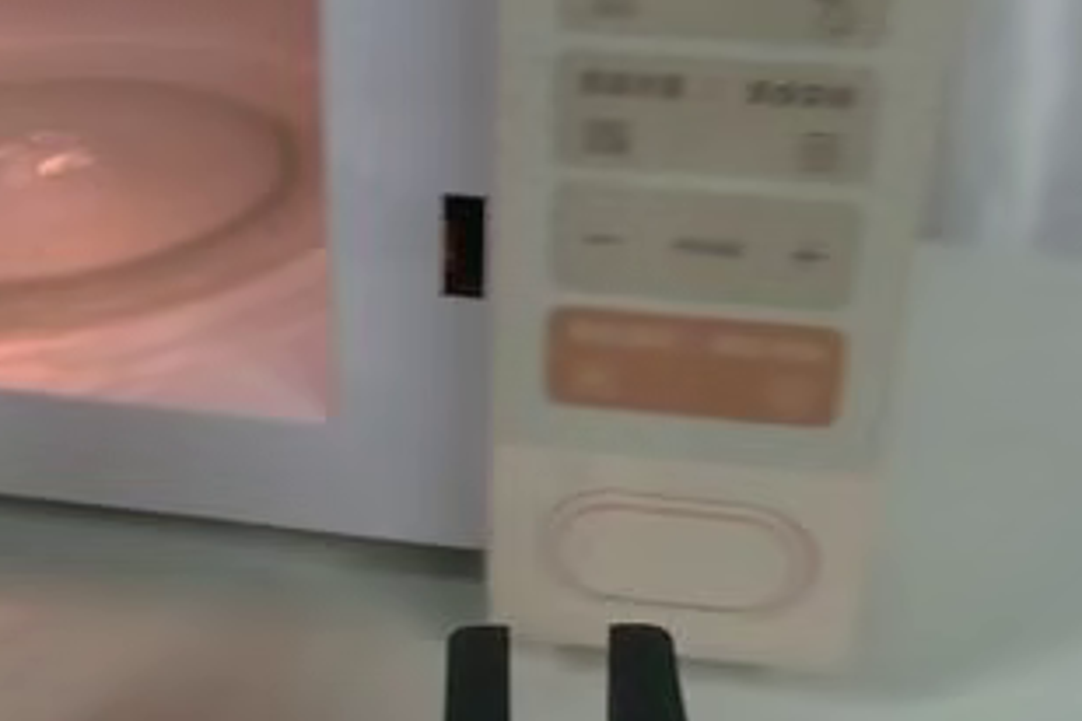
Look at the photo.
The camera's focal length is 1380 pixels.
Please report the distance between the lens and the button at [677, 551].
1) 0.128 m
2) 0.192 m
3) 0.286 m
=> 3)
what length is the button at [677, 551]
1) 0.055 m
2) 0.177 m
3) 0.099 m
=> 1)
